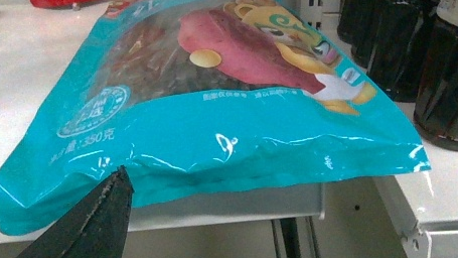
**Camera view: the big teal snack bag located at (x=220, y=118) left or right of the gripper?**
For the big teal snack bag located at (x=220, y=118), it's left.

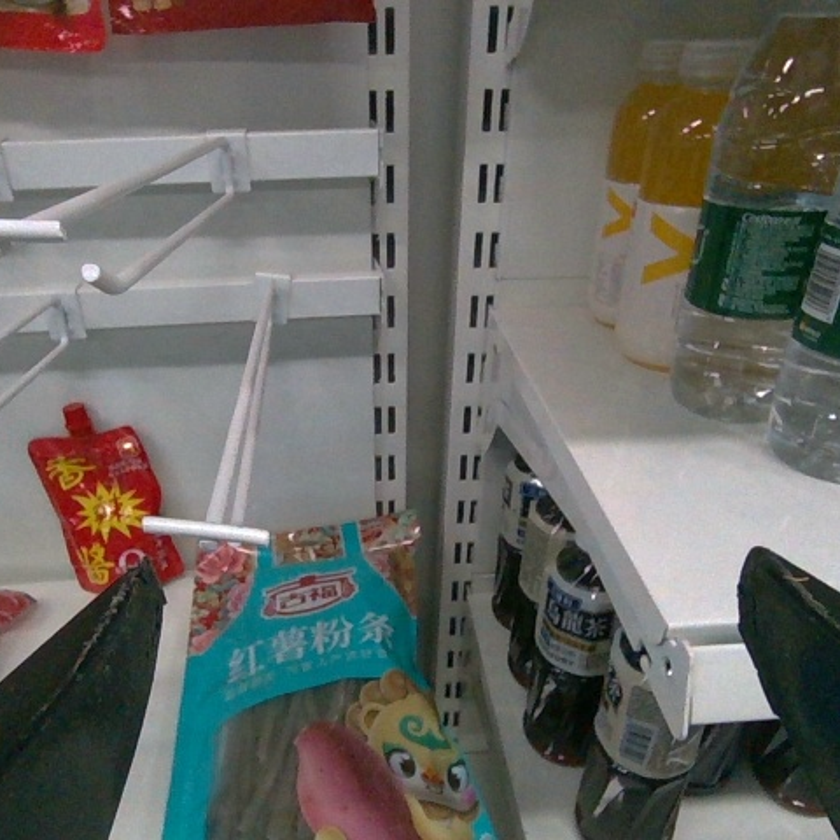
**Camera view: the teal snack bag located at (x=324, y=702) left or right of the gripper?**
For the teal snack bag located at (x=324, y=702), it's left.

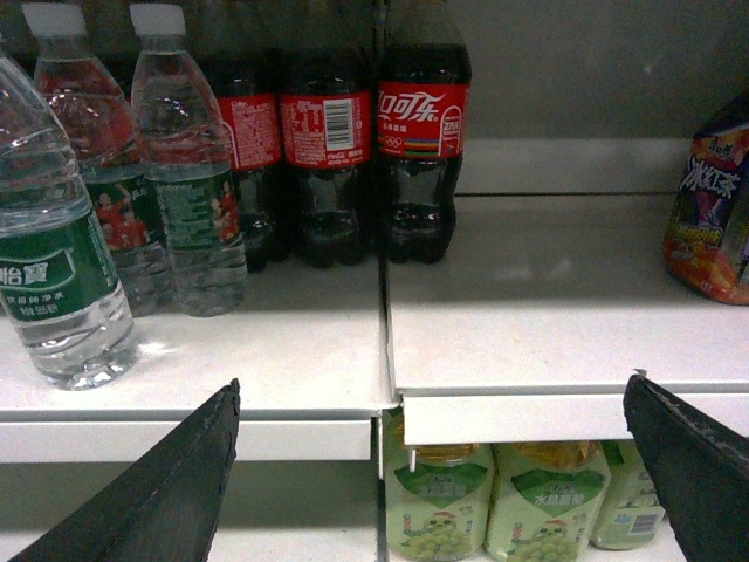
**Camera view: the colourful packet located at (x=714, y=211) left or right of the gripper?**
For the colourful packet located at (x=714, y=211), it's right.

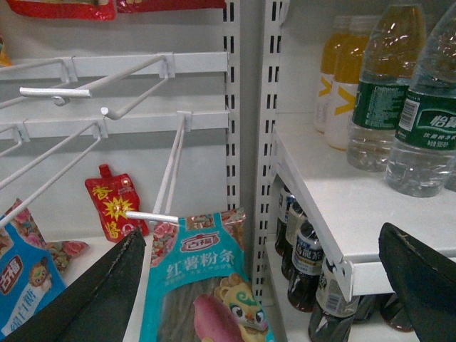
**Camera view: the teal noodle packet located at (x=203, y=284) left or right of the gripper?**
For the teal noodle packet located at (x=203, y=284), it's left.

